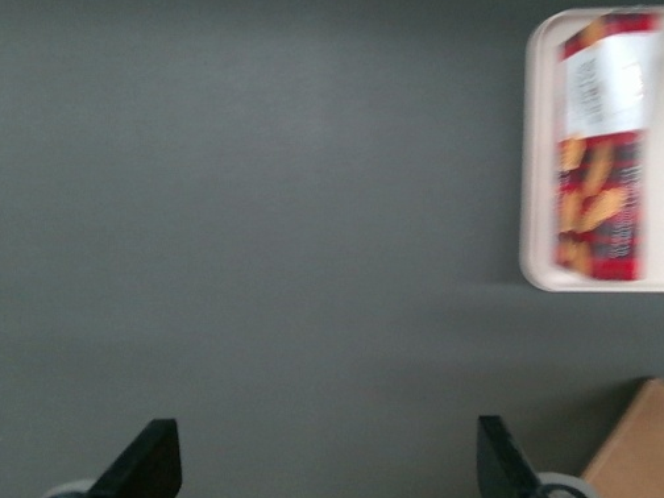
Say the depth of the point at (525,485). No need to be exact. The camera is 11 centimetres from the point at (525,485).
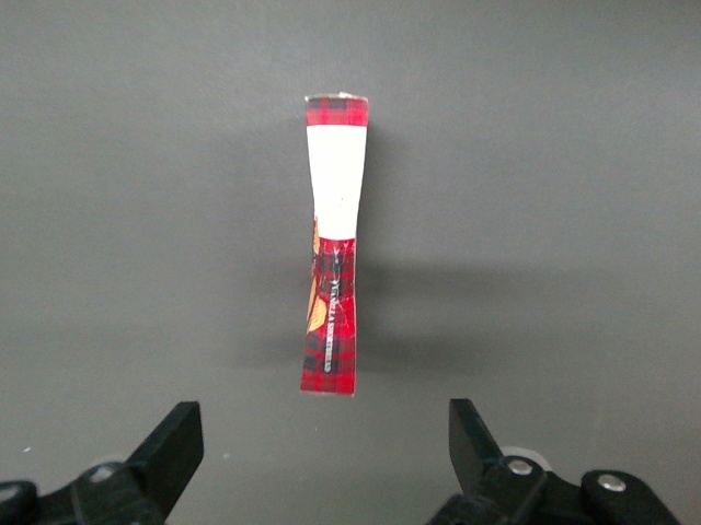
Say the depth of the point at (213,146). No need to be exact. The camera is 38 centimetres from the point at (213,146).
